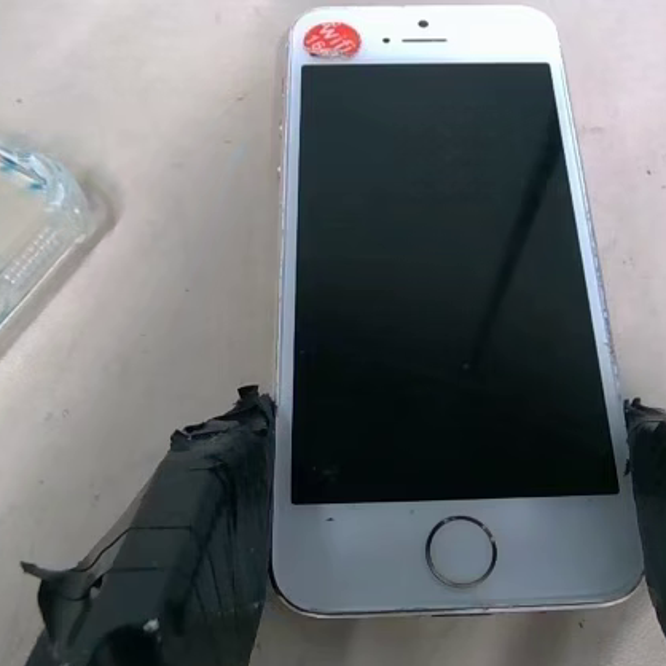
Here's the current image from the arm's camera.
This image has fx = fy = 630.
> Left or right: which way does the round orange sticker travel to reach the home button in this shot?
right
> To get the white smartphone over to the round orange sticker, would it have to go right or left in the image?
left
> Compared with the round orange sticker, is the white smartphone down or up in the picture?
down
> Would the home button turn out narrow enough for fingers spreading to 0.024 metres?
yes
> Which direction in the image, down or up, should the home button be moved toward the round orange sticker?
up
